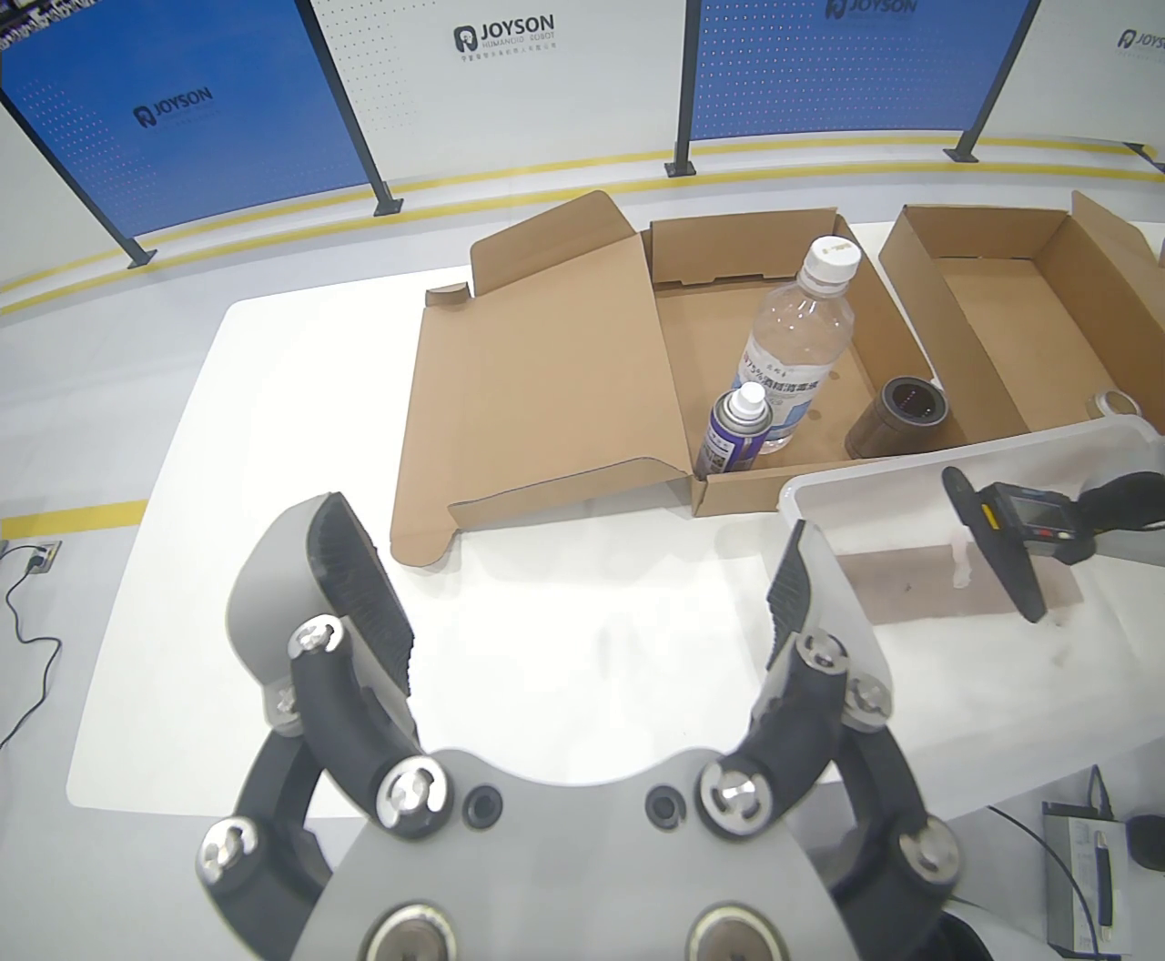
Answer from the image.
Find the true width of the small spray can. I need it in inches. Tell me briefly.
Maybe 1.6 inches.
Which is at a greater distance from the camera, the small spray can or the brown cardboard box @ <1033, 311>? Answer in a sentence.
The brown cardboard box is further away.
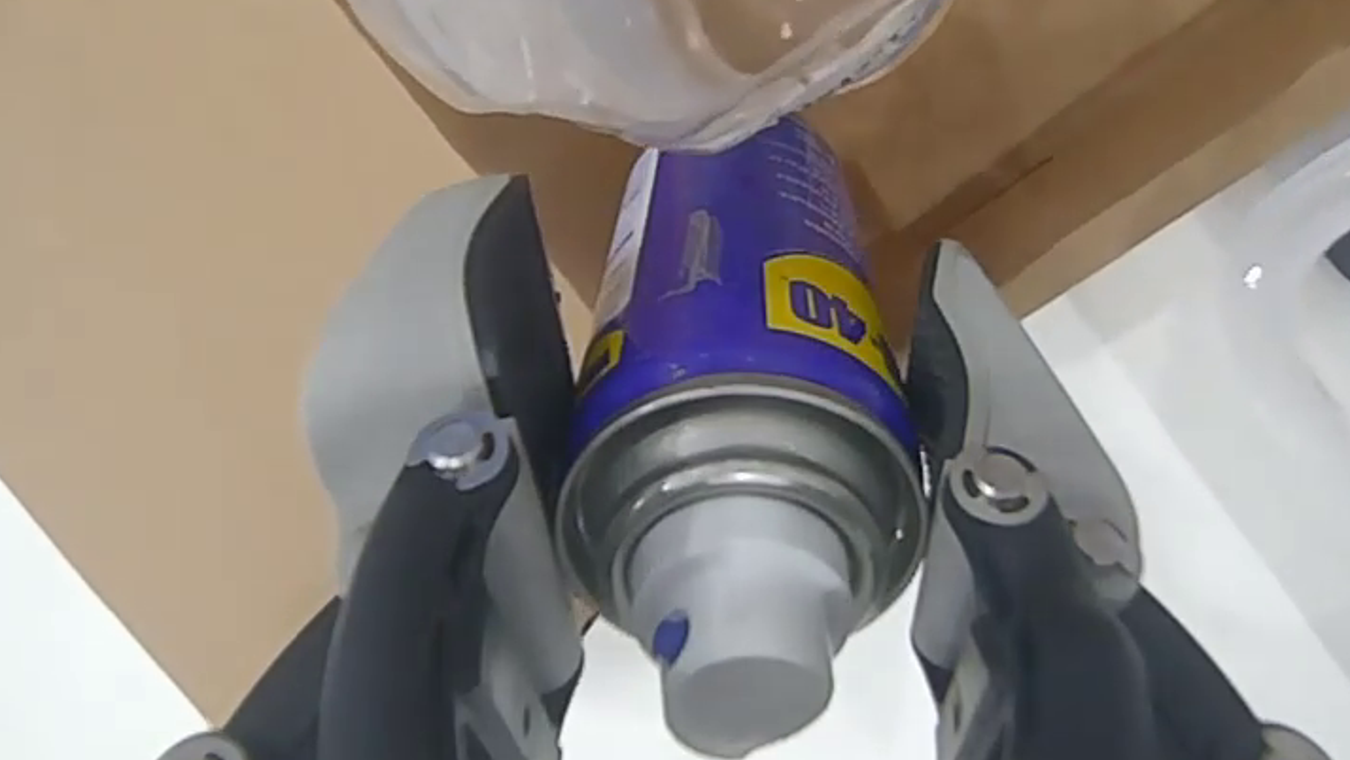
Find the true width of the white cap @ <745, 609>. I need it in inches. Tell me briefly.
Maybe 0.9 inches.
